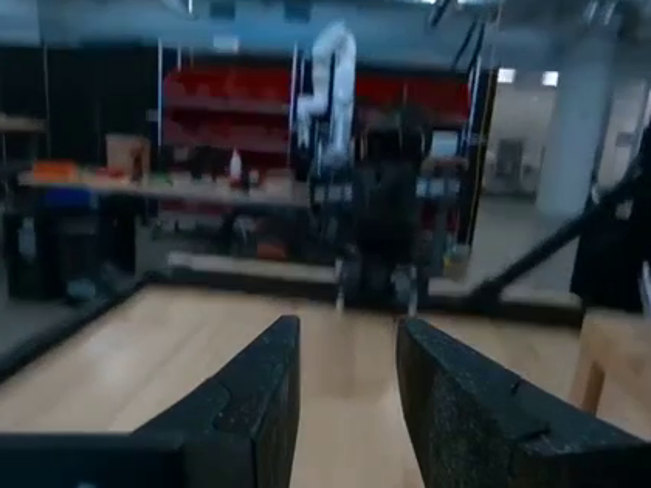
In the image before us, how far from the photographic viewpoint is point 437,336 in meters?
0.09

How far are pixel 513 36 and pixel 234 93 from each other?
2.67 m

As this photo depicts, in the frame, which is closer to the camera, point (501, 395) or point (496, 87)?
point (501, 395)

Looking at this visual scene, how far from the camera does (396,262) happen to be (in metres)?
0.77

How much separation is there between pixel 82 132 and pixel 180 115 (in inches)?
38.19

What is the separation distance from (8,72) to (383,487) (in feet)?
17.36

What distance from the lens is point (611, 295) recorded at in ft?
2.57

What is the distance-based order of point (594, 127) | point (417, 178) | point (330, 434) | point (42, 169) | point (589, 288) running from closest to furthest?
point (330, 434) → point (417, 178) → point (589, 288) → point (42, 169) → point (594, 127)

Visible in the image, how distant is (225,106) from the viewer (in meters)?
4.11

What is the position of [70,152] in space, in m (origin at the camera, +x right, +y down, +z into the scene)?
(-2.254, -0.807, 4.366)

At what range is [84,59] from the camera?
14.564 ft

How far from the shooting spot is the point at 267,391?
70 mm

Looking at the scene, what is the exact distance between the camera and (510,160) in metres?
4.92

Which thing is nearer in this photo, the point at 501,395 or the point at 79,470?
the point at 79,470

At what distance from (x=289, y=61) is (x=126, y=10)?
6.003ft

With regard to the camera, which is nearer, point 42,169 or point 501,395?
point 501,395

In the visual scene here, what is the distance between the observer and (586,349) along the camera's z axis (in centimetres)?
28.7

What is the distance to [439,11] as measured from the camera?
4565 mm

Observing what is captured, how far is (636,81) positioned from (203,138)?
3.97 metres

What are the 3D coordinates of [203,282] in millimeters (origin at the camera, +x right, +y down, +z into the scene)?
(-199, 64, 816)

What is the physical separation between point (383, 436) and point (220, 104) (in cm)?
400.6

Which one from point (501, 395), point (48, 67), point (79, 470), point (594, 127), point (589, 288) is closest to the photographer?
point (79, 470)

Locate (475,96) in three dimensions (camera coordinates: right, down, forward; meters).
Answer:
(1.260, -1.241, 4.298)
